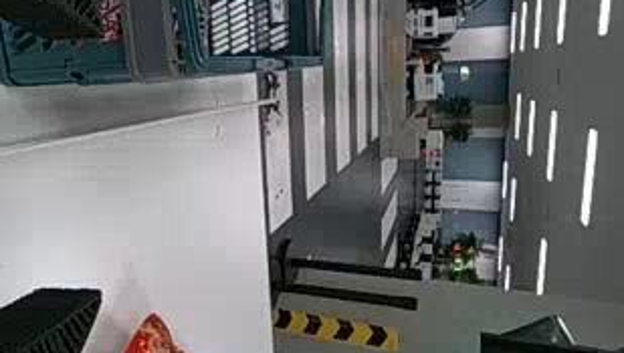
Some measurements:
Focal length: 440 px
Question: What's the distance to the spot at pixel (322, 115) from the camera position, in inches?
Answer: 146.8 inches

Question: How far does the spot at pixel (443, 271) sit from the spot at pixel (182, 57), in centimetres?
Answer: 1103.6 centimetres

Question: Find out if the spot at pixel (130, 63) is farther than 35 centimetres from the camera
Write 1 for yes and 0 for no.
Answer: 0

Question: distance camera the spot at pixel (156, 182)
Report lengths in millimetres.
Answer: 479 millimetres

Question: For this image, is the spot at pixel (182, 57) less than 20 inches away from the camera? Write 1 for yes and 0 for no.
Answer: 1

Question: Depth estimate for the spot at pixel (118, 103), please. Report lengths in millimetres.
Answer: 416 millimetres

